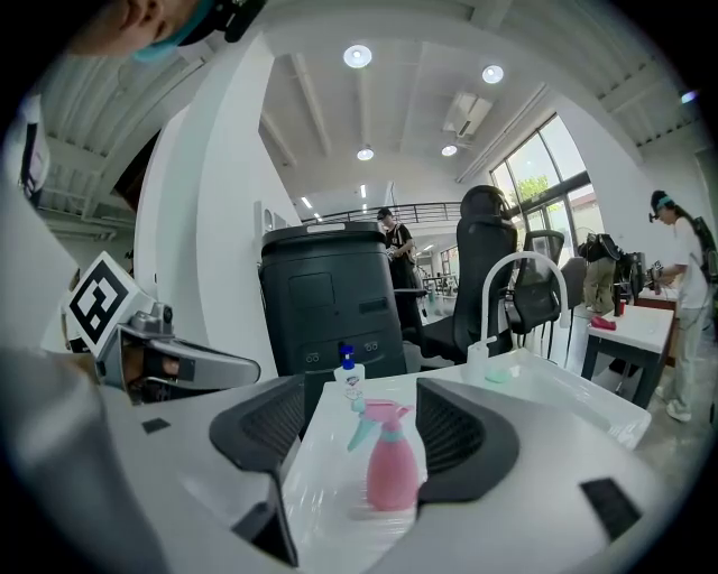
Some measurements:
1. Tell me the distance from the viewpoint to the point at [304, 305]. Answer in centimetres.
roughly 58.5 centimetres
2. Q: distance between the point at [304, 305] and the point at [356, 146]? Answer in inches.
roughly 232.3 inches
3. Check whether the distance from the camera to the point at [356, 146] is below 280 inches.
yes
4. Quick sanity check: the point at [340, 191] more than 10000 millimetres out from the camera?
no
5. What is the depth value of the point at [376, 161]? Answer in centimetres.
roughly 491.4 centimetres
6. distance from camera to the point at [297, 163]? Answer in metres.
roughly 4.565 metres
